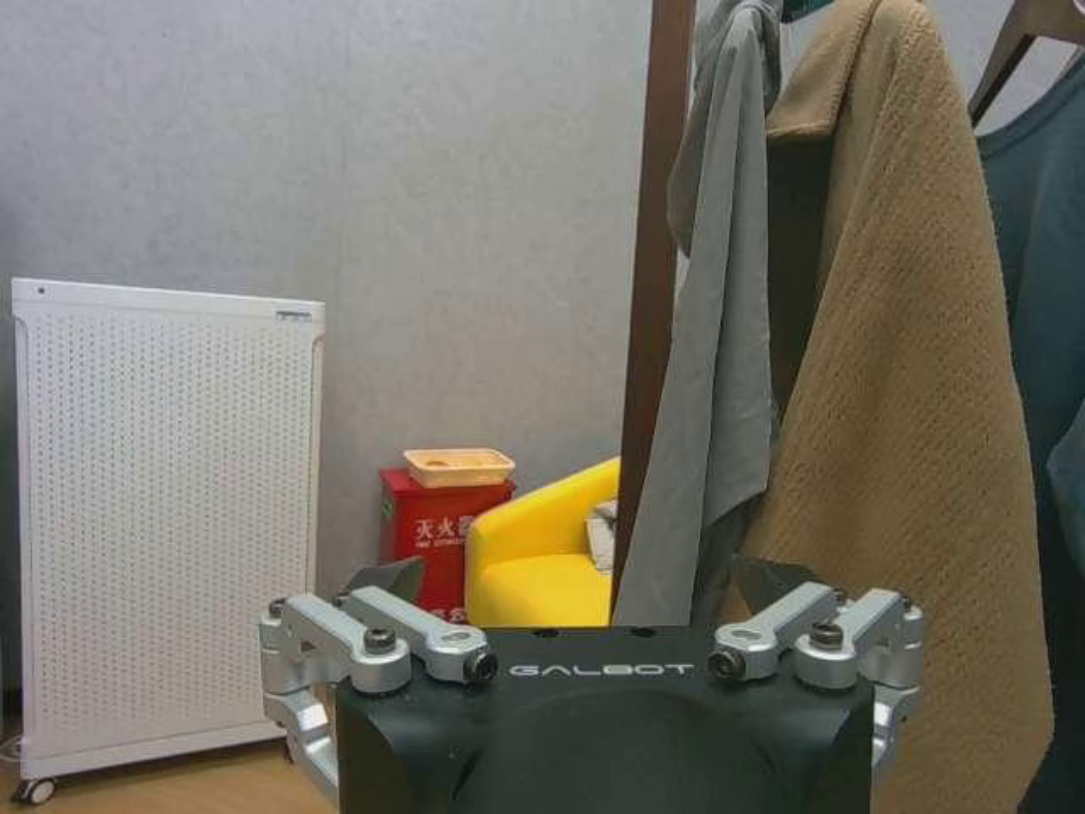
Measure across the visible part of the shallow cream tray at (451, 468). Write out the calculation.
Physical size ≈ 24.0 cm
Edge pixels: (407, 468), (514, 468)
Apparent size = 514 - 407 = 107 px
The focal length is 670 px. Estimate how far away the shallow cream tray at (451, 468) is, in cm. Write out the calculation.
Depth = focal length × physical size / apparent size = 670 × 24.0 / 107 = 150.3 cm
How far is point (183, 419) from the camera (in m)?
1.126
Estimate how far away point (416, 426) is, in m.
1.532
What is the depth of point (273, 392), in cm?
117.7
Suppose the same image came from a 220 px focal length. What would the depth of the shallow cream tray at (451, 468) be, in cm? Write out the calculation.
Depth = focal length × physical size / apparent size = 220 × 24.0 / 107 = 49.3 cm
